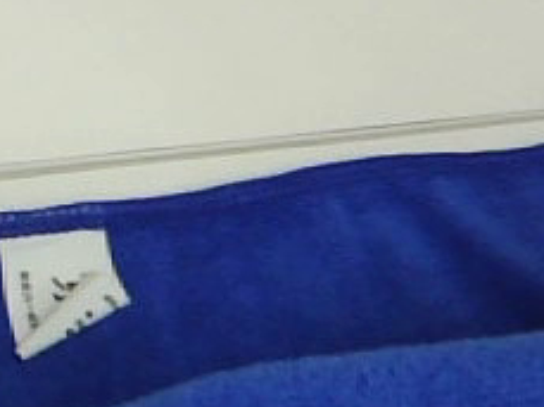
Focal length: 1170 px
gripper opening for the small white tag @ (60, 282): 24 mm
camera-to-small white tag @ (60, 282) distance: 243 mm
